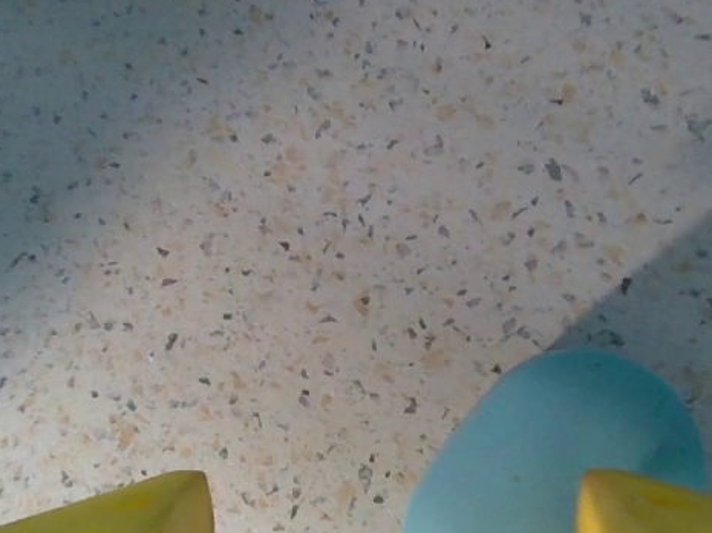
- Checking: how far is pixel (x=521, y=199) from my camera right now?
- Somewhere near 5.2 in.
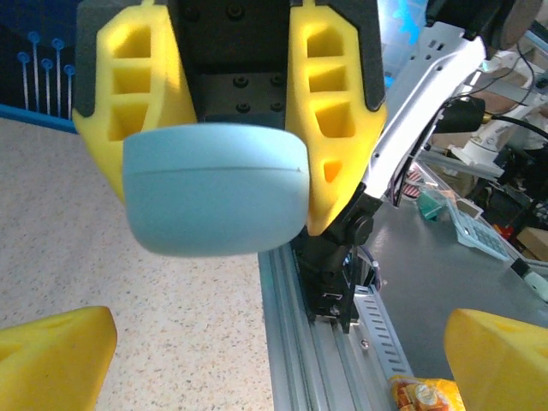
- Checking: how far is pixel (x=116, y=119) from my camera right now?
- Somewhere near 3.5 in.
